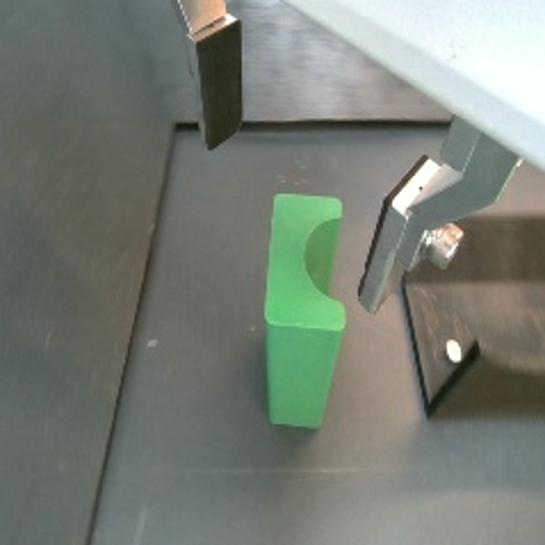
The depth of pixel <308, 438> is 0.233 m.
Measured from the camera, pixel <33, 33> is 0.263 m away.
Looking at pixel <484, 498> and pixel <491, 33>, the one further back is pixel <484, 498>.
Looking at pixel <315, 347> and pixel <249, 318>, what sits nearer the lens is pixel <315, 347>.
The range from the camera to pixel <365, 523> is 0.212 m.
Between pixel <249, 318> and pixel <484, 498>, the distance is 0.175 m.
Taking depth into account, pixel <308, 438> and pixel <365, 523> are 0.049 m apart.
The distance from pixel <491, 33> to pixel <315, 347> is 0.121 m.
